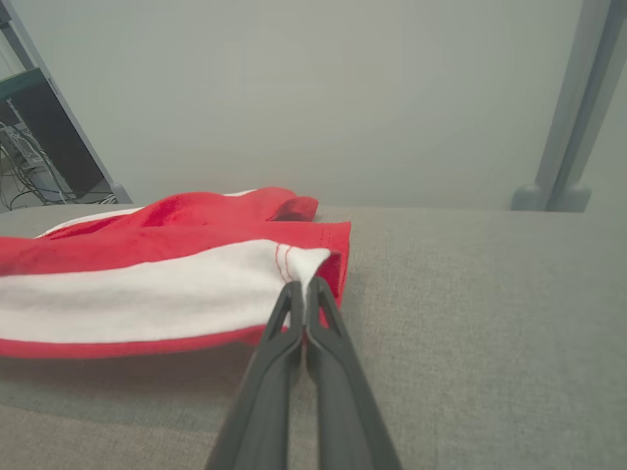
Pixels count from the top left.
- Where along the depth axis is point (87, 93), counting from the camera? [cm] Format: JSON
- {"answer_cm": 67.3}
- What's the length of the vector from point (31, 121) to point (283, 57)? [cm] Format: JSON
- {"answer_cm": 99.5}
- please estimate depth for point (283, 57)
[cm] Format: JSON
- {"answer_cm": 55.1}
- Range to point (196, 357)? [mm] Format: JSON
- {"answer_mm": 199}
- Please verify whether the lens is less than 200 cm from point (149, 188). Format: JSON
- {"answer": true}
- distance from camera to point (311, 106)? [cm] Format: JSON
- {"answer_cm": 58.3}
